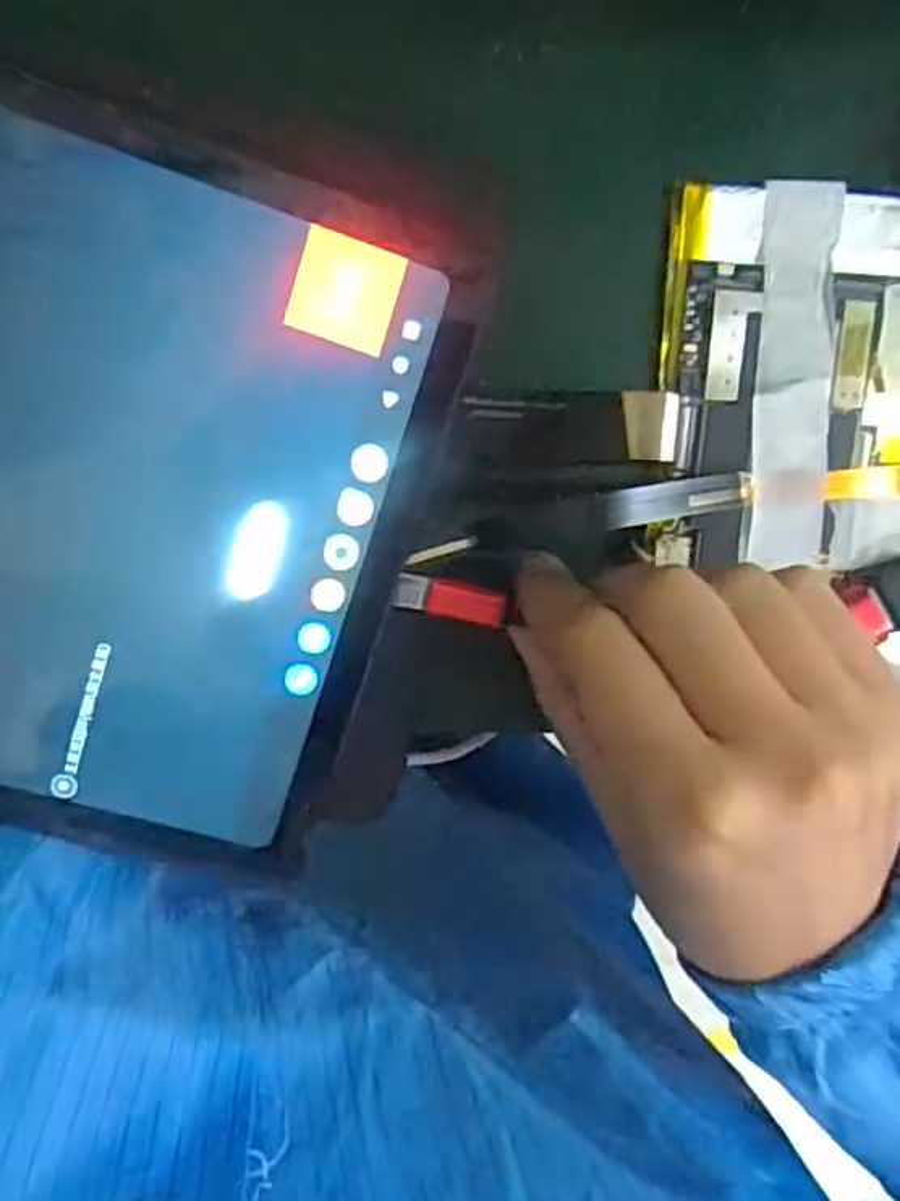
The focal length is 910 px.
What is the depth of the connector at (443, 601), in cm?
20.8
